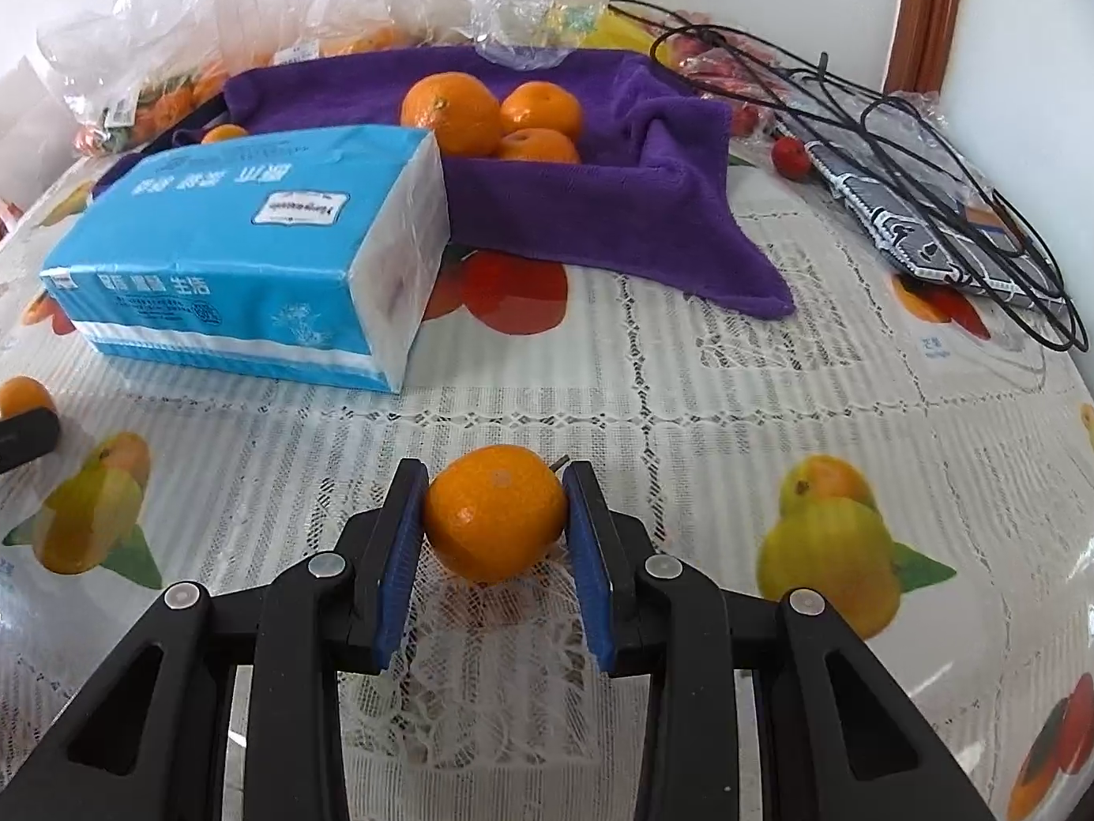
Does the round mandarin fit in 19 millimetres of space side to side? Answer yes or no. no
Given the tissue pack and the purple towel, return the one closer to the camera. the tissue pack
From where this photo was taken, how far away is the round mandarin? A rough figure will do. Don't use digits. ninety-five millimetres
